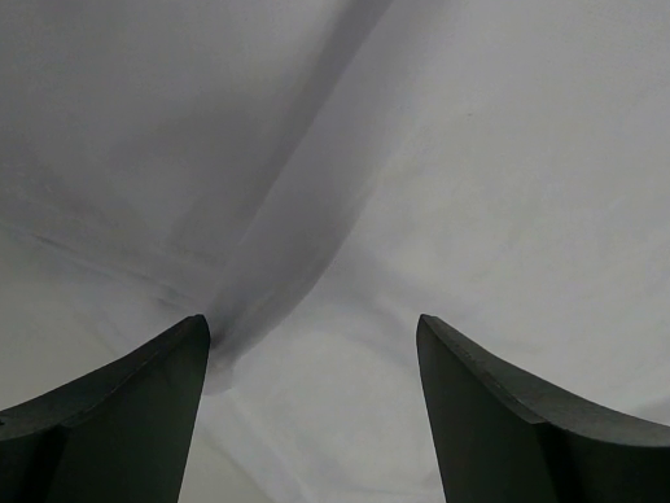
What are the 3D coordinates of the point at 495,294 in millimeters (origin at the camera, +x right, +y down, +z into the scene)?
(62, 17, 199)

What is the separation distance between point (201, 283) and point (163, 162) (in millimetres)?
45

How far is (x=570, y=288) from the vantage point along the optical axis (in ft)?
0.67

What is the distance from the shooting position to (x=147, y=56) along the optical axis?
12.6 centimetres

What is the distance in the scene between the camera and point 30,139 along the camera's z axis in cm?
13.2

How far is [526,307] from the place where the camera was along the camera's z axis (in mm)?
206

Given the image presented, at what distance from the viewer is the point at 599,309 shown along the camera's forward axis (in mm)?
215

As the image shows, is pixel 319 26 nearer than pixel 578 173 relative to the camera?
Yes

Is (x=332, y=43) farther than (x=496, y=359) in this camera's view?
Yes

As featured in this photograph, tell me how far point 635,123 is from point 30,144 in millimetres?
181

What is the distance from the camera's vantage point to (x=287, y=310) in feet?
0.60

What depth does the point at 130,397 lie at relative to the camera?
90 mm

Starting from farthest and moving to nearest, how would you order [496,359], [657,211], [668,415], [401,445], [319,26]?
1. [668,415]
2. [401,445]
3. [657,211]
4. [319,26]
5. [496,359]

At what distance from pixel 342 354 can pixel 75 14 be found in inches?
5.64

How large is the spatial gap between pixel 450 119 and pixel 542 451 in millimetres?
107

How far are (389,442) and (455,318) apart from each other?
0.08m

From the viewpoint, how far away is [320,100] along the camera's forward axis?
0.14 meters

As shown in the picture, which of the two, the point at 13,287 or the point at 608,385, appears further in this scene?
the point at 608,385

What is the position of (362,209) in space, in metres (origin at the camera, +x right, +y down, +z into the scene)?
(0.009, -0.013, 0.165)

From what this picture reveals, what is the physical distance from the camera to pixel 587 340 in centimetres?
22.6

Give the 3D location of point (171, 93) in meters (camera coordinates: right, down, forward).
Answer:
(-0.043, -0.041, 0.133)

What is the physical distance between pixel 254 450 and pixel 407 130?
0.523ft

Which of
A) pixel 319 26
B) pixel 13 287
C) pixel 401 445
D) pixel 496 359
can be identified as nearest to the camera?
pixel 496 359
